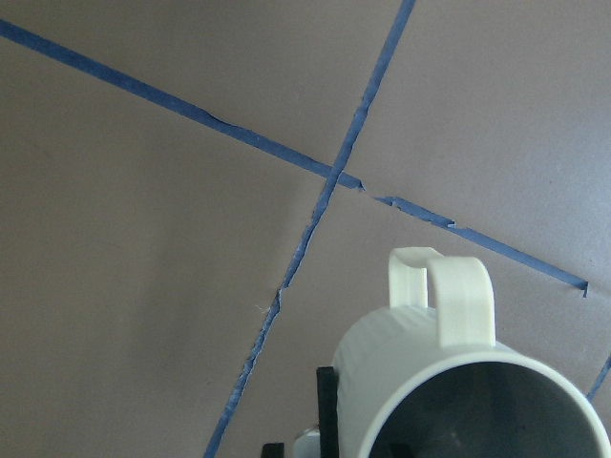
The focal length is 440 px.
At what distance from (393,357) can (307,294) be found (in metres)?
0.234

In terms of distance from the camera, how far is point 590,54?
1.292 feet

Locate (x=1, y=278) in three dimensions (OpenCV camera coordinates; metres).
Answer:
(-0.219, 0.034, 0.318)

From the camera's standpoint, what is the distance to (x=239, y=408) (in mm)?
392

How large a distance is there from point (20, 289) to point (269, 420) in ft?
0.760

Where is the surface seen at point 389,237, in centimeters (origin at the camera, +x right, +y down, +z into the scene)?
(7.3, 0.5, 38.8)

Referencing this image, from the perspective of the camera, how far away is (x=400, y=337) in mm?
159

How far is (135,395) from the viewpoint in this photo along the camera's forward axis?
14.35 inches

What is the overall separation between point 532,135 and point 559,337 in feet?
0.718

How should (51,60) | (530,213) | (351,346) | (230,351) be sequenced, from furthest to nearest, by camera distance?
(530,213) → (230,351) → (51,60) → (351,346)

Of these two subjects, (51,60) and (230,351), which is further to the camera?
(230,351)

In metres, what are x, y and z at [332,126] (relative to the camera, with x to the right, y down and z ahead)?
(0.021, -0.083, 0.351)

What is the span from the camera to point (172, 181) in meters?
0.331

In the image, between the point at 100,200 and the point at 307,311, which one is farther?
the point at 307,311

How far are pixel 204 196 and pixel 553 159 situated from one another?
12.50 inches

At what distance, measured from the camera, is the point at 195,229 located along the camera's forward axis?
0.344m

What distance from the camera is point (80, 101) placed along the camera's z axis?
0.303 metres

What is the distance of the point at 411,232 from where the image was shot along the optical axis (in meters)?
0.393

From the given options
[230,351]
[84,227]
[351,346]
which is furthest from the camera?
[230,351]

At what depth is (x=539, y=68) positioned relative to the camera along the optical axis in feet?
1.261

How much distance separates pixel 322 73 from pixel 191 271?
0.604ft

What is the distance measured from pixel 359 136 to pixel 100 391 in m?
0.293

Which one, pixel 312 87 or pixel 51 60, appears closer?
pixel 51 60
